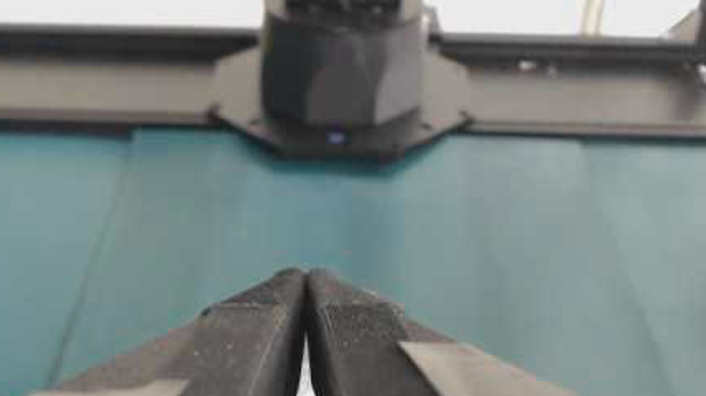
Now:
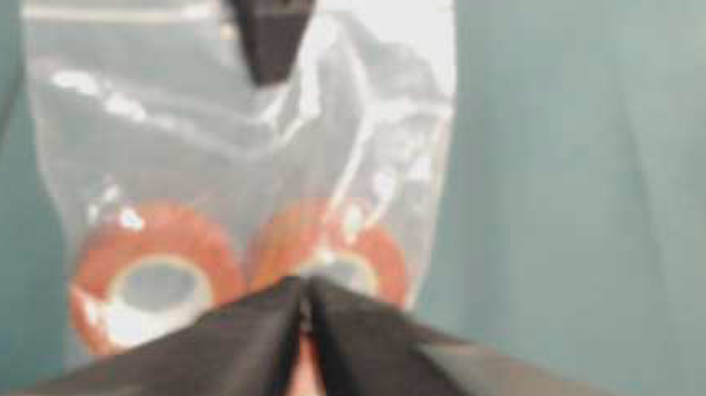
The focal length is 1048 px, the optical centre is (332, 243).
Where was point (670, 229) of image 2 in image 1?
[685, 381]
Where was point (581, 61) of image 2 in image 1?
[582, 246]
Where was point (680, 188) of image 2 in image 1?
[689, 345]
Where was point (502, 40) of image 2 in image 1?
[506, 236]
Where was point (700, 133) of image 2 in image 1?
[702, 296]
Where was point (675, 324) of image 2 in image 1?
out of view
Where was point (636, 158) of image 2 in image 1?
[643, 323]
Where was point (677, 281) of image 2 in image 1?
out of view
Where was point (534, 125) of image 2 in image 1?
[544, 305]
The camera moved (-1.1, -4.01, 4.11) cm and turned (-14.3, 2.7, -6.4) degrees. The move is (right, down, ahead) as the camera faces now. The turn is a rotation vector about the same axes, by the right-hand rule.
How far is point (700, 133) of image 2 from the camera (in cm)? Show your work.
In image 1: (702, 296)
Lens distortion: small
With the camera's turn undone = (702, 296) rotated by (14.3, -2.7, 6.4) degrees = (658, 72)
Shift in y = 72 - 133 = -61 px
Pixels from centre = 72 - 243 = -171 px
Depth = (focal length · move down - pixels from centre · move ahead) / shift = (1048 · (-4.01) - (-171) · 4.11) / (-61) = (-4202.48 - (-702.81)) / (-61) = -3499.67 / (-61) = 57.4 cm
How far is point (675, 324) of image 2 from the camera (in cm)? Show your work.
In image 1: out of view, so can't triangulate
Depth ≈ 47.8 cm
